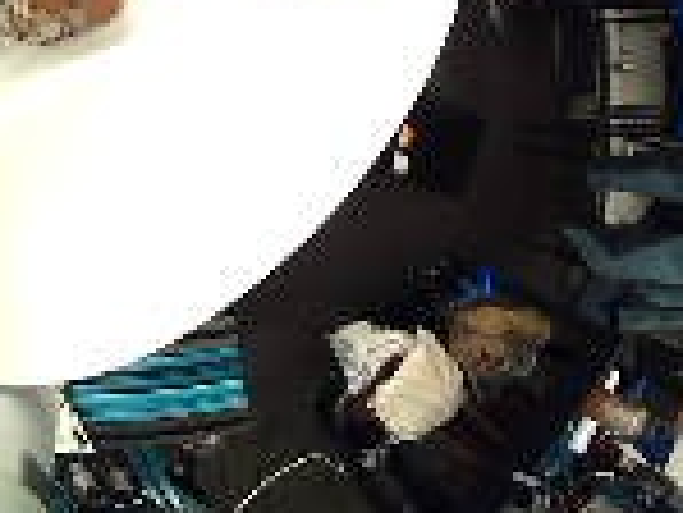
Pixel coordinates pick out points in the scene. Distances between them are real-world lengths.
direct distance pixel (203, 377)–pixel (479, 249):
129.9cm.
camera-nearest of pixel (405, 400) and pixel (203, 377):
Pixel (203, 377).
pixel (433, 6) depth from viewpoint:
30.3cm.
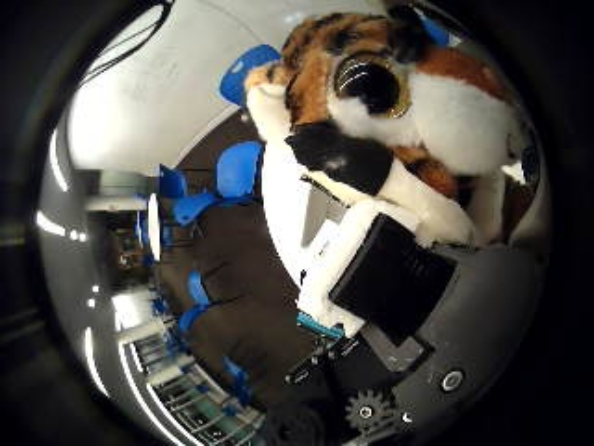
direct distance pixel (206, 235)–pixel (281, 238):
211.1cm.
camera-nearest of pixel (251, 270) and pixel (216, 229):
Pixel (251, 270).
pixel (281, 238) depth from viewpoint:
44.9cm.
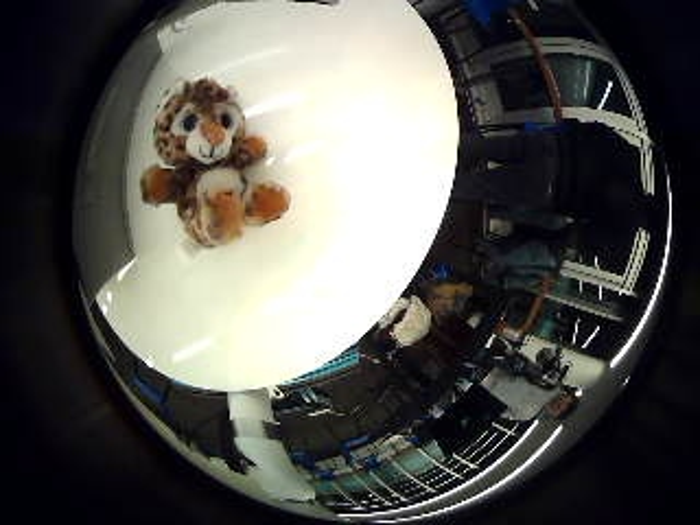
direct distance pixel (281, 184)–pixel (355, 313):
22.9cm.
camera-nearest of pixel (414, 337) and pixel (355, 313):
Pixel (355, 313).
pixel (407, 327) depth from viewpoint:
99.9cm.
